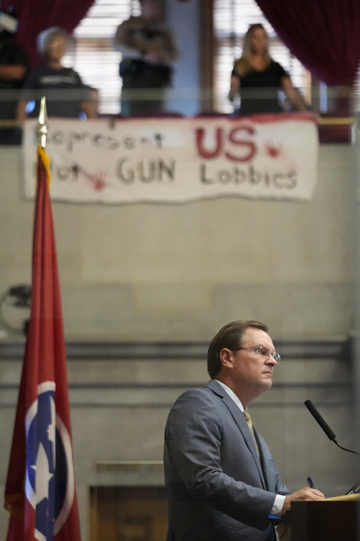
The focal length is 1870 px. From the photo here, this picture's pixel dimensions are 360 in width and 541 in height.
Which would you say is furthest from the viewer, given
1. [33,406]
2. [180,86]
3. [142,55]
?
[180,86]

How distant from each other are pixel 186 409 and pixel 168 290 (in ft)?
12.2

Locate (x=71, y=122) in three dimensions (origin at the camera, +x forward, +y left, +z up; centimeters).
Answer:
(888, 51, 70)

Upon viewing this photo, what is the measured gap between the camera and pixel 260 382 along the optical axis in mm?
5266

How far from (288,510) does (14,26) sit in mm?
6241

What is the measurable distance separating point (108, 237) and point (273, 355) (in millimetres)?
3813

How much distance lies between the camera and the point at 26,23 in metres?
14.0

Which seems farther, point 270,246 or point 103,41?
point 103,41

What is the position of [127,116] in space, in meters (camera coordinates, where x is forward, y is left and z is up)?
(8.99, 0.25, 0.74)

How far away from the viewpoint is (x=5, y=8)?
42.6ft

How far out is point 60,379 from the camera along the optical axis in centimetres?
585

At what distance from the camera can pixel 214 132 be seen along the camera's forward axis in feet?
30.6

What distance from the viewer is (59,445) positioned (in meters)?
5.79

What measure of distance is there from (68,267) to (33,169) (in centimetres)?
55

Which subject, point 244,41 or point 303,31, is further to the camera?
point 303,31

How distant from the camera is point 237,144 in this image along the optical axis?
9549 millimetres

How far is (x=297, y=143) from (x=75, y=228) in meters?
1.27

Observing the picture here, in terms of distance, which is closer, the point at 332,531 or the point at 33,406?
the point at 332,531

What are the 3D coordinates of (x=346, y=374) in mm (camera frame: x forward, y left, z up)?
(7799, -696, -433)

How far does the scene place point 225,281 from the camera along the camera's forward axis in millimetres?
8985

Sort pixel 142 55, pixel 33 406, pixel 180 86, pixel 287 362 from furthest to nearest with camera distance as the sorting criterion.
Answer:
1. pixel 180 86
2. pixel 142 55
3. pixel 287 362
4. pixel 33 406

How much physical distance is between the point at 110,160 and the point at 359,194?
442 centimetres

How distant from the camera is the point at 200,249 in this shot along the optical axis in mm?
9172
